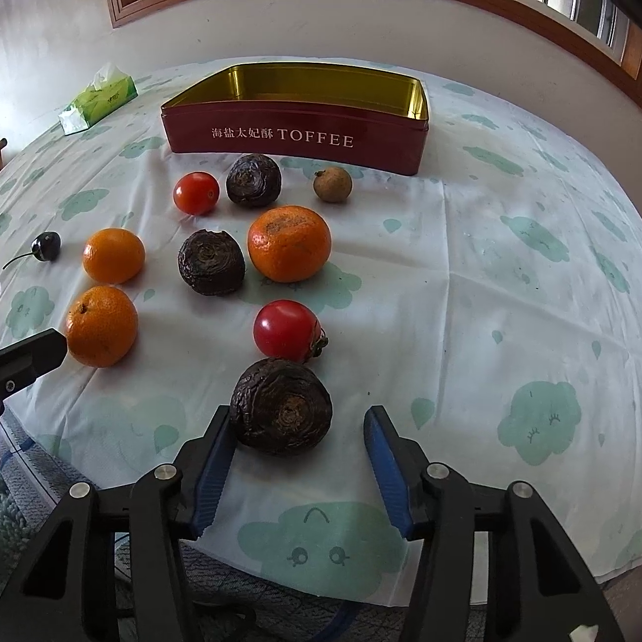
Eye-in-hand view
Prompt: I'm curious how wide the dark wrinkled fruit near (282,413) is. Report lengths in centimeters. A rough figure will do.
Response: 4 centimeters

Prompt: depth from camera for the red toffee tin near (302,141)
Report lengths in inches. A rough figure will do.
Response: 8 inches

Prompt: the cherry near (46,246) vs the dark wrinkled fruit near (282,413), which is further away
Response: The cherry

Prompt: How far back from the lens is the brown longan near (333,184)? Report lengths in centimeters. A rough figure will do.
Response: 18 centimeters

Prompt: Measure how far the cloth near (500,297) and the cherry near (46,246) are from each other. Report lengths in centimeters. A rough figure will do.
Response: 32 centimeters

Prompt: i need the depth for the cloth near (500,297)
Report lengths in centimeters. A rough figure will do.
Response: 15 centimeters

